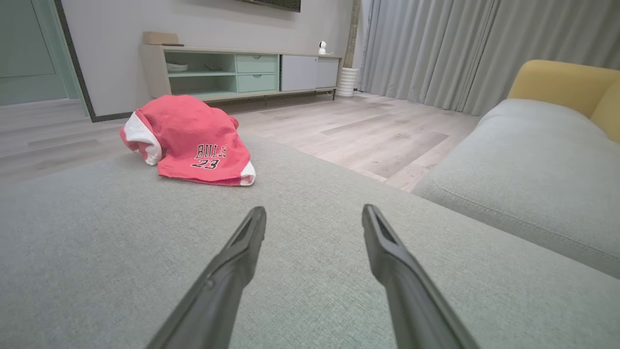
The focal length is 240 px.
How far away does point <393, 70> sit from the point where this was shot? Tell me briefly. The camera sees point <393, 70> at a depth of 11.3 ft.
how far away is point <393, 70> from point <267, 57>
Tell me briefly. A string stretched from point <267, 57> to point <393, 70> would measure 7.2 ft.
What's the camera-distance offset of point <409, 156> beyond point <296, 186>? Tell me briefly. With point <296, 186> set to zero depth, point <409, 156> sits at 3.9 ft.
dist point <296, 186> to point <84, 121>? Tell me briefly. Point <296, 186> and point <84, 121> sit about 7.2 ft from each other.
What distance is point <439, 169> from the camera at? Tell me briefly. Measured from the camera, point <439, 169> is 1.8 ft away.
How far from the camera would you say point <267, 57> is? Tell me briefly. Point <267, 57> is at a depth of 6.8 ft.
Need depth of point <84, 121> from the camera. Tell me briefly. Along the camera's viewing axis, point <84, 121> is 5.6 ft out.
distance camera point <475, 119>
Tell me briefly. The distance from the camera to point <475, 119> is 8.9 ft.
